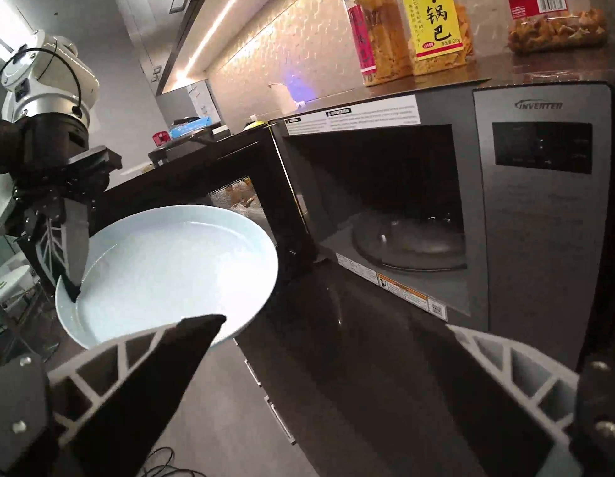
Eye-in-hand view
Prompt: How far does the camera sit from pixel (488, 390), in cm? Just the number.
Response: 6.7

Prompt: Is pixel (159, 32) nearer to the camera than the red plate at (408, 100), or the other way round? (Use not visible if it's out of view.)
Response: not visible

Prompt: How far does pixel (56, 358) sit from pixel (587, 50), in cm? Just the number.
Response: 343.5

